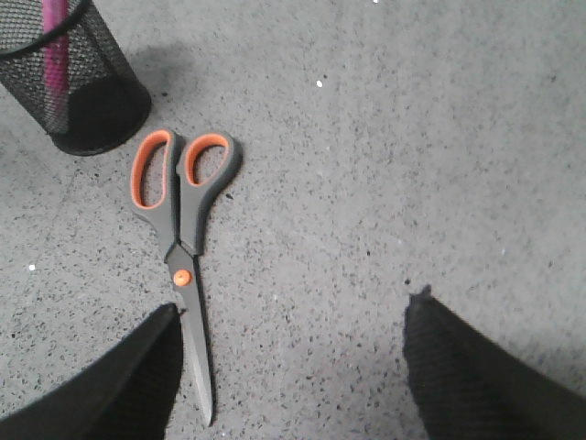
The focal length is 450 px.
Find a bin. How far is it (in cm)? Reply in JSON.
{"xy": [92, 102], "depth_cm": 31.9}
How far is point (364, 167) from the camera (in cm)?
29.2
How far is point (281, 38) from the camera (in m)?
0.378
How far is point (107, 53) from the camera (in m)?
0.310
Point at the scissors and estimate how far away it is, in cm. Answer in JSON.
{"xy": [179, 230], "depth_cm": 28.2}
